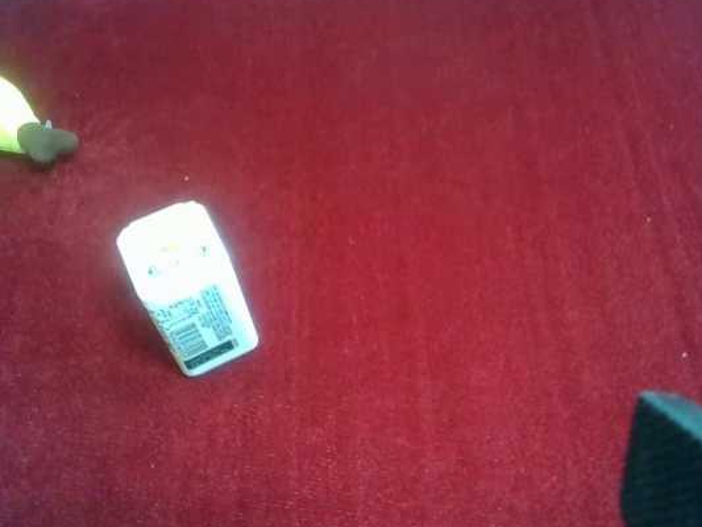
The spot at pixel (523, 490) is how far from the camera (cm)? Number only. 36.0
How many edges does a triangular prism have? Nine edges
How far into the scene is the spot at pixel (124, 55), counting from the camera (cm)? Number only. 54.4
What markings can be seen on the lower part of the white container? The lower part of the container bears a barcode and small dark printed text.
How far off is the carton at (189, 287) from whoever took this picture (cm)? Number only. 34.2
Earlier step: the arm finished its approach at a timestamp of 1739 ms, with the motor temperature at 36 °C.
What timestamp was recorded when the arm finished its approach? The arm finished its approach at a timestamp of 1739 ms.
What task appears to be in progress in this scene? The gripper may be preparing to pick up one of the items lying on the red fabric, although the exact task is not certain.
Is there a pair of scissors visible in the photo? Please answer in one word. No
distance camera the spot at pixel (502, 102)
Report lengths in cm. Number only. 49.7
